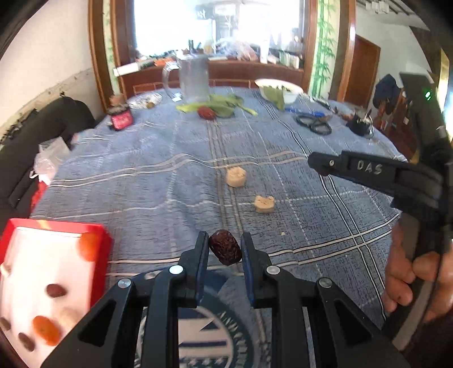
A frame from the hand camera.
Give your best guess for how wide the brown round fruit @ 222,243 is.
1.7cm.
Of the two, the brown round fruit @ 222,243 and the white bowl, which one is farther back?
The white bowl.
